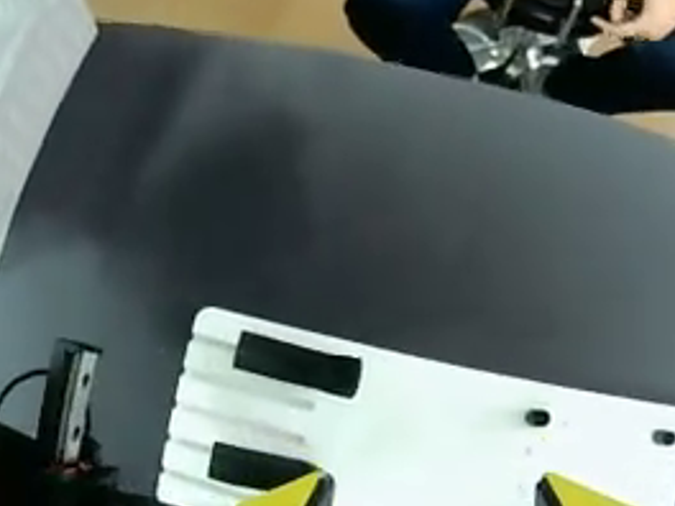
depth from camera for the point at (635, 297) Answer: The depth is 290 mm.
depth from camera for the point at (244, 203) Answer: The depth is 332 mm.
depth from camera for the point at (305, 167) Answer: The depth is 335 mm.
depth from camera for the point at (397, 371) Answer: The depth is 287 mm.
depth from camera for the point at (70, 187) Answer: The depth is 351 mm.
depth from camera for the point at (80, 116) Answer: The depth is 367 mm.
